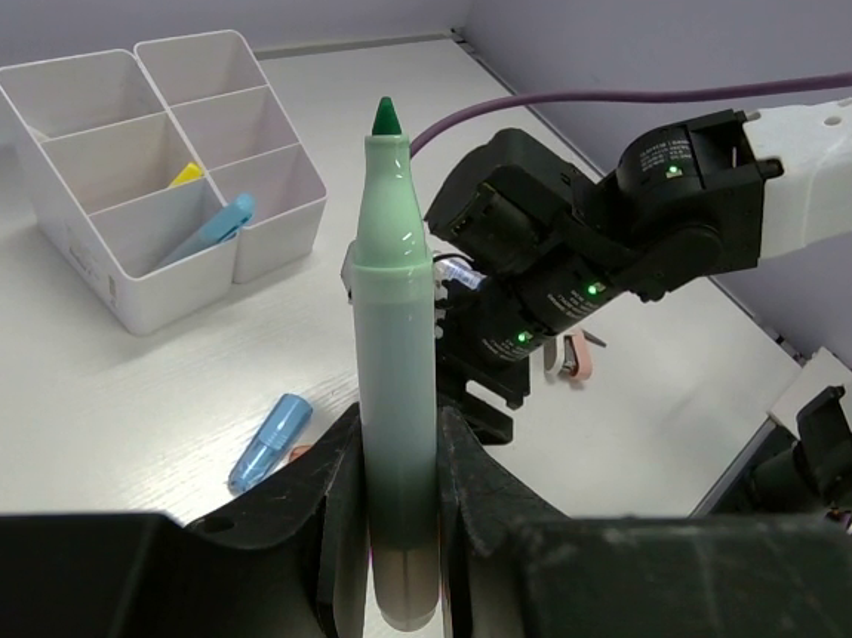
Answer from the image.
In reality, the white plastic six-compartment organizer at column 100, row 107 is 8 in wide.
